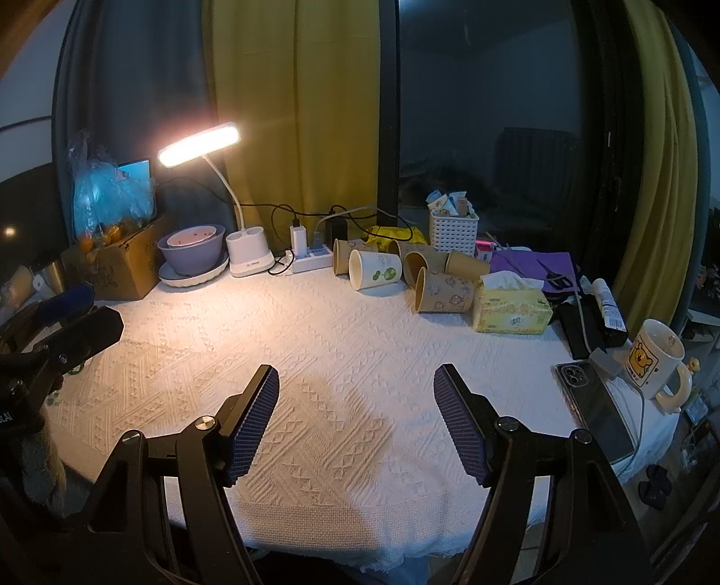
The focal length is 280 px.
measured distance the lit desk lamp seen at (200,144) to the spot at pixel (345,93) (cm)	29.3
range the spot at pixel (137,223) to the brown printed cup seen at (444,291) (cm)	65.3
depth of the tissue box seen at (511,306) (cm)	36.3
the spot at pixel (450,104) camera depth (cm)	56.9
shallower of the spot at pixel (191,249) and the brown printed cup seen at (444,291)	brown printed cup seen at (444,291)
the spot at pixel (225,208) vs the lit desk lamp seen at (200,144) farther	spot at pixel (225,208)
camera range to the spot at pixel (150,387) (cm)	28.3
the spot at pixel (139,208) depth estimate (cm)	46.7
